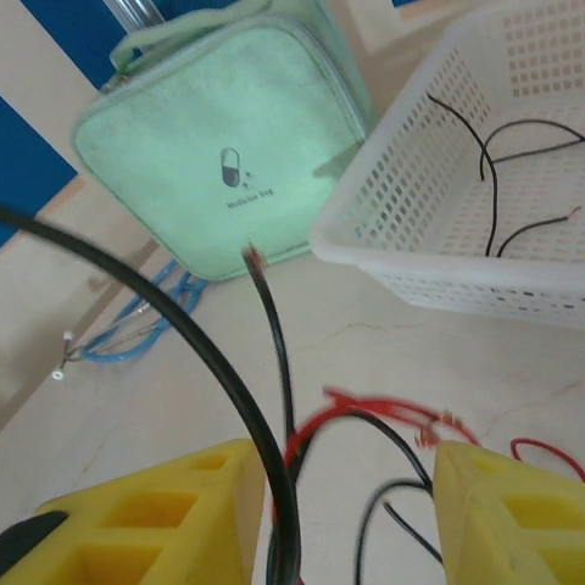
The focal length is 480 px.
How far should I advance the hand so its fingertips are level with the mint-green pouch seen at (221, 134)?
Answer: 36.7 cm
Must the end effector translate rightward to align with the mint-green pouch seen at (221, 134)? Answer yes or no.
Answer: no
